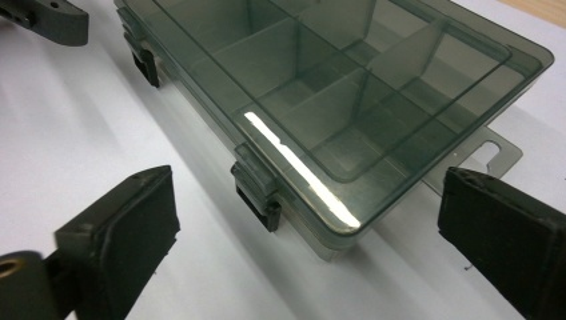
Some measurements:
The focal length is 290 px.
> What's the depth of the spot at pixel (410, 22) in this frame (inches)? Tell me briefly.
6.7 inches, roughly.
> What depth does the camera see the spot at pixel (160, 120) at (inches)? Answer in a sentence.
It's about 6.7 inches away.
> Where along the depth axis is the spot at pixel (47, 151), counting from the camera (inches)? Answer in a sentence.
The camera is 6.2 inches from the spot at pixel (47, 151).
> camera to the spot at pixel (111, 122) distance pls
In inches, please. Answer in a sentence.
The spot at pixel (111, 122) sits about 6.7 inches away.
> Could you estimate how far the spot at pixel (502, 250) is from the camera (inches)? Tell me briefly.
Close to 2.7 inches.
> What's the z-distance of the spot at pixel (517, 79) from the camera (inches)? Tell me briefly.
Somewhere near 5.0 inches.
